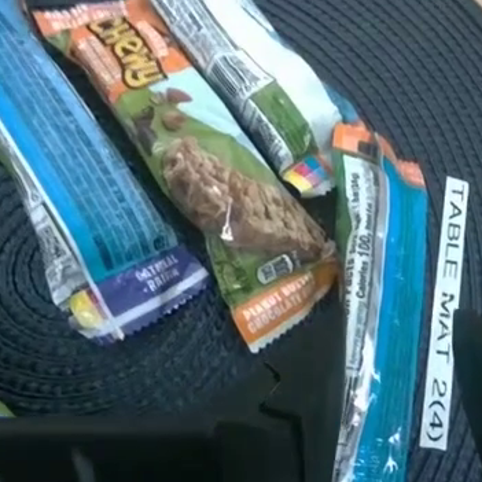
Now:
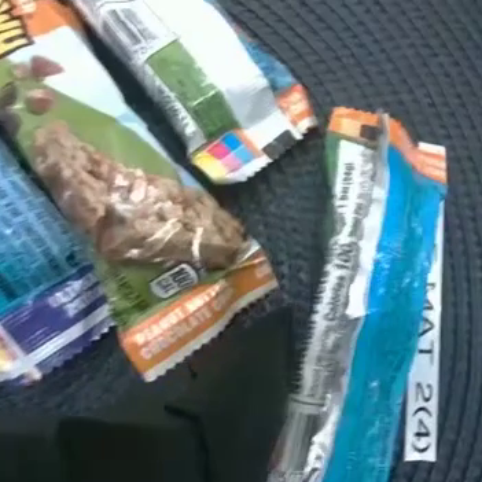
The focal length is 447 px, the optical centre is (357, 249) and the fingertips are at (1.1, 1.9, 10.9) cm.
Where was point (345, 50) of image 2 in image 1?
[389, 95]
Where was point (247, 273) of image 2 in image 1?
[325, 270]
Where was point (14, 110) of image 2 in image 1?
[151, 127]
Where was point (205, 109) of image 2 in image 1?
[295, 136]
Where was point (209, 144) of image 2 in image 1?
[295, 165]
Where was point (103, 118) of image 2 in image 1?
[224, 137]
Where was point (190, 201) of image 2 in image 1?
[288, 205]
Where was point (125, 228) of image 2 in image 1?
[241, 222]
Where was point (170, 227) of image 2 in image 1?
[275, 224]
